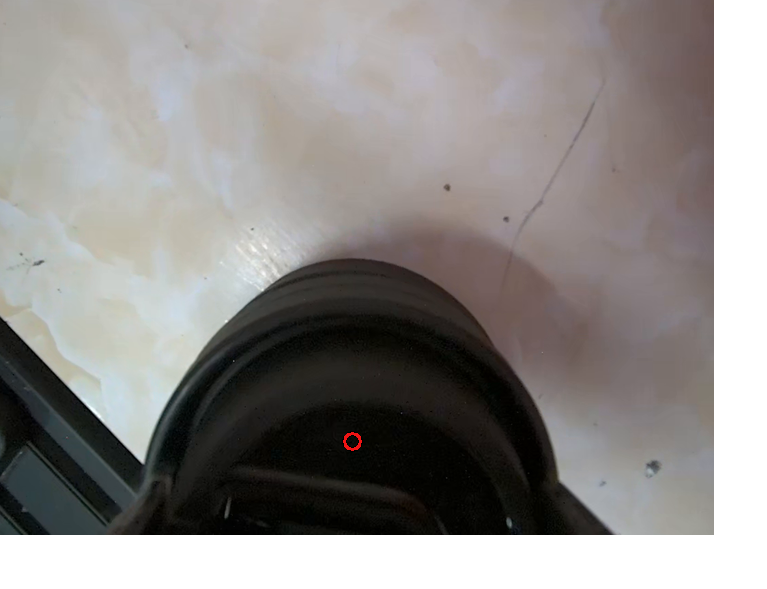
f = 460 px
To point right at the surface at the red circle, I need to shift 0.1 centimetres to the right and 2.3 centimetres up.
